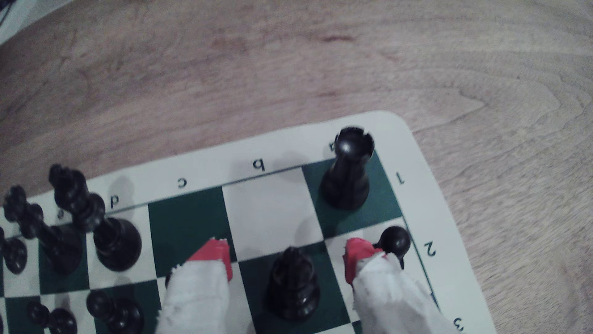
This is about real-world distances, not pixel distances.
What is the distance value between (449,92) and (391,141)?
0.057 m

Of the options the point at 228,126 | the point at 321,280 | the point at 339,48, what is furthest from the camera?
the point at 339,48

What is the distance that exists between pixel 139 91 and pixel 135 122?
1.01 inches

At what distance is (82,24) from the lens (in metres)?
0.250

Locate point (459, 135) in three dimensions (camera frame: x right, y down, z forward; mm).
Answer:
(80, -21, 193)

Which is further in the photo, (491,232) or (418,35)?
(418,35)

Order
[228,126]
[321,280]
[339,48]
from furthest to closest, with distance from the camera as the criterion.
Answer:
[339,48], [228,126], [321,280]

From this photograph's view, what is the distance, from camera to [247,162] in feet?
0.584

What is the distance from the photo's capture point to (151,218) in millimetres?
161

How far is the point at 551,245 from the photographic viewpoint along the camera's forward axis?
0.523ft

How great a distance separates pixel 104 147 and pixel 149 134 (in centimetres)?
2.9

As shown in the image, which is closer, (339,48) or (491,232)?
(491,232)

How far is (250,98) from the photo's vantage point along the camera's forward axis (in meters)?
0.200

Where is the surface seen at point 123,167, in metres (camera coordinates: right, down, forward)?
(-0.097, -0.004, 0.175)

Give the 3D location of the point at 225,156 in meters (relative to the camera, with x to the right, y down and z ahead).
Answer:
(-0.041, -0.009, 0.179)

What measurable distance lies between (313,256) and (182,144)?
3.43 inches

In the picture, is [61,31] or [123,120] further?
[61,31]

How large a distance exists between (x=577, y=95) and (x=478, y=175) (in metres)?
0.151

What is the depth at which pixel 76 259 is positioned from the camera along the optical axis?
144mm

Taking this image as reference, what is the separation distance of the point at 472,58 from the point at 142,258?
0.764 ft

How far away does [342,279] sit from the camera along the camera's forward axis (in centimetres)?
15.1

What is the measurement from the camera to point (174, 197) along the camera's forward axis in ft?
0.548

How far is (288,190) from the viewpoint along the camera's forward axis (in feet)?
0.562
